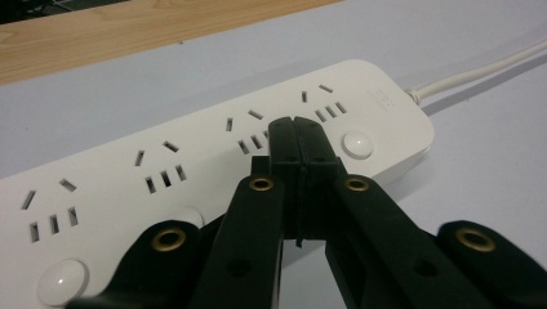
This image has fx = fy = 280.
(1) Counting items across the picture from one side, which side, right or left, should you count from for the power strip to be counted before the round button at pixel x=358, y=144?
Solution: left
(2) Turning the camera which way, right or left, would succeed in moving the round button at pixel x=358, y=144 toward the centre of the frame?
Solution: right
